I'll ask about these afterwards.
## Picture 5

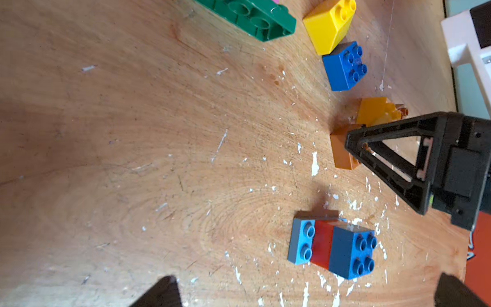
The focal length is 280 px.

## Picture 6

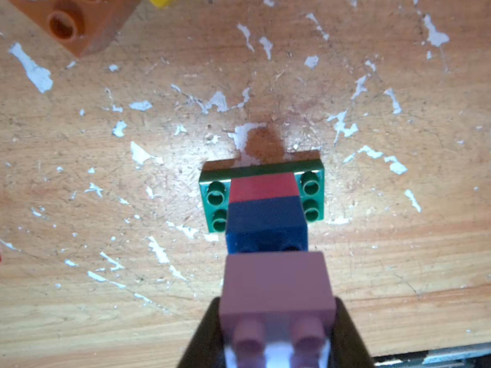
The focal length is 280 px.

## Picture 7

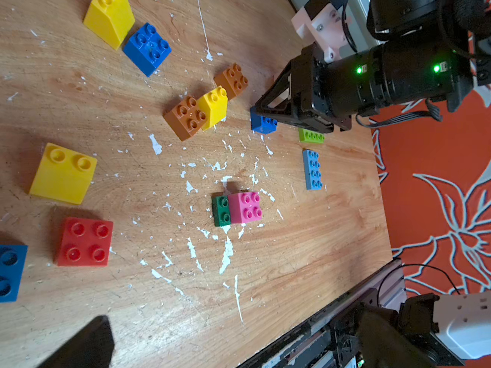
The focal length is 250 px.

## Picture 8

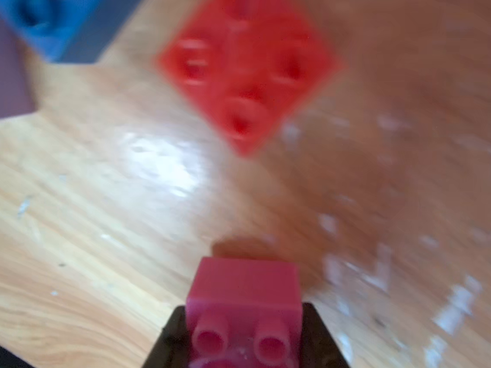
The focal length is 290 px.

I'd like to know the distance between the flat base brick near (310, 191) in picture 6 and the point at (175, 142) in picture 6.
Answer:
About 7.1 cm.
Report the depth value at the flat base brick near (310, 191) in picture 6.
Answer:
About 14.0 cm.
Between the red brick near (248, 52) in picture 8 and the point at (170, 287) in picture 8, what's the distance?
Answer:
About 8.5 cm.
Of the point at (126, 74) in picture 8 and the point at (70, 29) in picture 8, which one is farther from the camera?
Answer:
The point at (126, 74) in picture 8.
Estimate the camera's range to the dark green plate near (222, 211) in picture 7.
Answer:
About 28.4 cm.
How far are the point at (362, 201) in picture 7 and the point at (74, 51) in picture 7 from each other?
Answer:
About 58.6 cm.
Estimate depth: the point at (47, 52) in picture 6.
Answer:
About 12.0 cm.
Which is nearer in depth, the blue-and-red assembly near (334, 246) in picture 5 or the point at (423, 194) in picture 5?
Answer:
The point at (423, 194) in picture 5.
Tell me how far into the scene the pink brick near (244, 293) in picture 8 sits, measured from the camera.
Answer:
About 7.9 cm.
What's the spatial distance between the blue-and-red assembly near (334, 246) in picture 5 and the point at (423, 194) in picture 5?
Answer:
About 7.3 cm.
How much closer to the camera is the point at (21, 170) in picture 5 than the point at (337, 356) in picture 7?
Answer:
29.0 cm.
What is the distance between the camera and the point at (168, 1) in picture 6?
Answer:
About 10.0 cm.
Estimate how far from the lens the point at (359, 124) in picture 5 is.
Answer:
About 25.7 cm.
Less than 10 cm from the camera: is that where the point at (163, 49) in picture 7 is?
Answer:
No.
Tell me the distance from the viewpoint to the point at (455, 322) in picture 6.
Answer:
About 21.7 cm.
